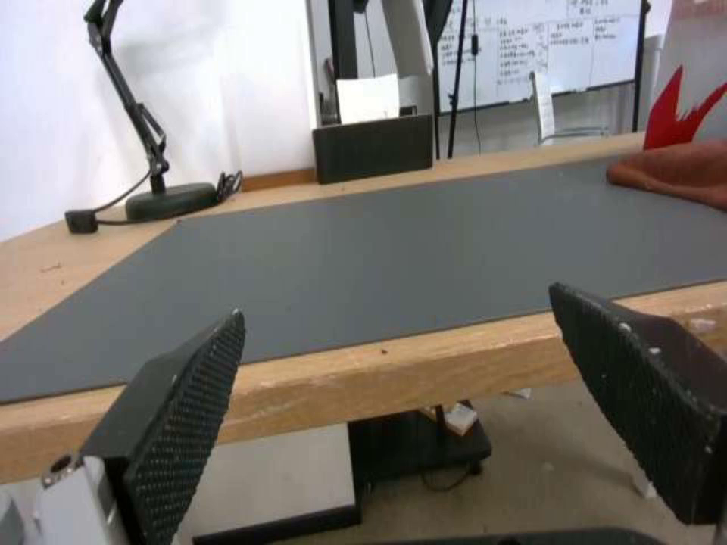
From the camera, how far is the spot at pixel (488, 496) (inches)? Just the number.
42.4
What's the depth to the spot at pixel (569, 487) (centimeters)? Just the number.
108.4
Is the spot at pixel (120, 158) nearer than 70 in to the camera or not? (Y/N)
Y.
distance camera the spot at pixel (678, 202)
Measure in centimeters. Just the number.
36.9
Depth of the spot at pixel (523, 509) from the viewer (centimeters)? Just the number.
103.8
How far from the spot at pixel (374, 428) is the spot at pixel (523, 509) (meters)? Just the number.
0.471
